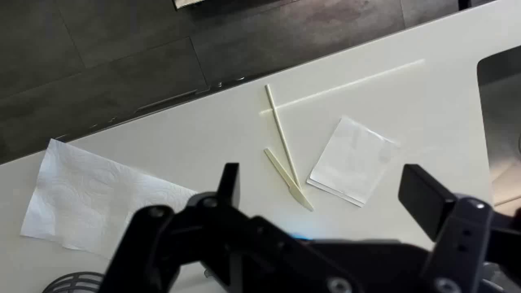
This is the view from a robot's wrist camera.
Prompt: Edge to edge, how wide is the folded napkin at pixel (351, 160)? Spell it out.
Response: Twelve centimetres

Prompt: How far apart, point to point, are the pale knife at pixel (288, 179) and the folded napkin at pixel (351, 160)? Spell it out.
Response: Twelve centimetres

